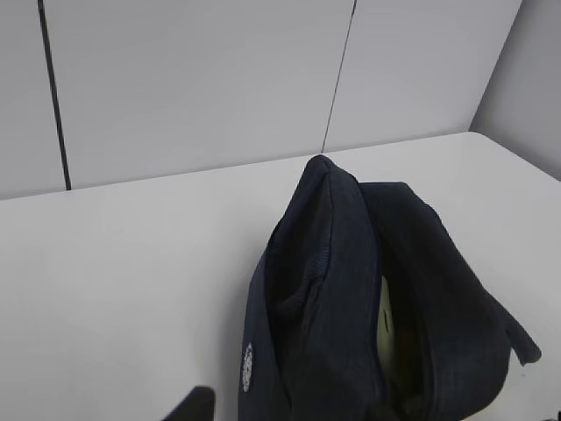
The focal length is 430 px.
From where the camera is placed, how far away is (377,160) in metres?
0.747

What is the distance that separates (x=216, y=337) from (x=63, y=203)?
11.55 inches

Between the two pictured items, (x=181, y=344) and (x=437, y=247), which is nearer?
(x=437, y=247)

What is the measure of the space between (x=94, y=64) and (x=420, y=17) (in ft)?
1.590

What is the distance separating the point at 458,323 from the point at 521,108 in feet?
2.328

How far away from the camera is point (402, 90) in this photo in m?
0.754

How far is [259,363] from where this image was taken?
319 millimetres

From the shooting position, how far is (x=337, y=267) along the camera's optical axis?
274 millimetres

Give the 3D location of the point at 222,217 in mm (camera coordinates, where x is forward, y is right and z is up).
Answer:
(587, -80, -28)

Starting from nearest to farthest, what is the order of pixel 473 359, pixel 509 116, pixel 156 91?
pixel 473 359 < pixel 156 91 < pixel 509 116

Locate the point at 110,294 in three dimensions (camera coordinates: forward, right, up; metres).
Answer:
(0.468, -0.183, -0.105)

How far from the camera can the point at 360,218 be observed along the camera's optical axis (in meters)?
0.313

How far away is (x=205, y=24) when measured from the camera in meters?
0.544

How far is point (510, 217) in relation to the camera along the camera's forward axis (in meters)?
0.655

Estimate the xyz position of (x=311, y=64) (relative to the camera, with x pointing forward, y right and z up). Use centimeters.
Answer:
(64.4, 4.6, 19.7)

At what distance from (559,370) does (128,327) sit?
443mm

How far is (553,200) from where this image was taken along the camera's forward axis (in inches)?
27.80

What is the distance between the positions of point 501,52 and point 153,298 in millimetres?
763

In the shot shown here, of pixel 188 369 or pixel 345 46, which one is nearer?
pixel 188 369

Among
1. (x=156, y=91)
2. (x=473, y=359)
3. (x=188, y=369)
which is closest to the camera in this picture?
(x=473, y=359)

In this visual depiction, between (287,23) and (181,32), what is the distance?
0.480 feet

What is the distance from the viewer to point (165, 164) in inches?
25.04
